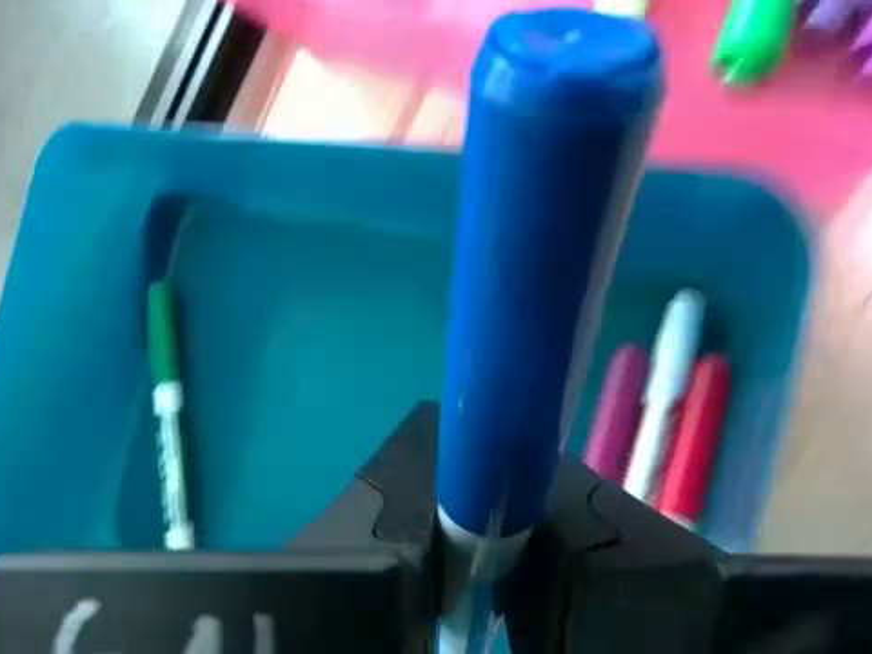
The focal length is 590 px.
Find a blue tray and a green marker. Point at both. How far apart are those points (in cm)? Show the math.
Blue tray: pixel (309, 269), depth ≈ 23.8 cm
Green marker: pixel (762, 55), depth ≈ 16.4 cm
Difference across the image ≈ 15.0 cm
Depth difference = 23.8 - 16.4 = 7.4 cm
Distance = √(difference across the image² + depth difference²) = √(15.0² + 7.4²) = 16.7 cm
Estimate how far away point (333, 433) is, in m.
0.225
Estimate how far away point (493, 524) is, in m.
0.064
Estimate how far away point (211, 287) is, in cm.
26.0
